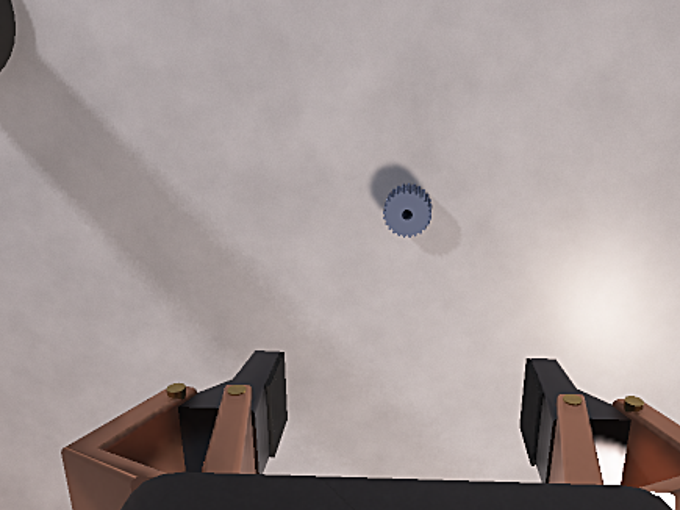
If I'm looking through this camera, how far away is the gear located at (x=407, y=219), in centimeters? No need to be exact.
Approximately 37 centimeters.
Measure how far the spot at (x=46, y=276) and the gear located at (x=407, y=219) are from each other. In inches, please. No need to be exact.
Approximately 10 inches.
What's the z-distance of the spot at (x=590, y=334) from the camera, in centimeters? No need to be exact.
40 centimeters from the camera.
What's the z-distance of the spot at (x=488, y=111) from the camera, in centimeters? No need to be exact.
The depth is 36 centimeters.
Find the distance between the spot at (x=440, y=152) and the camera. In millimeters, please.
Close to 372 millimeters.
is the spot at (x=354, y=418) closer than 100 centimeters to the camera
Yes
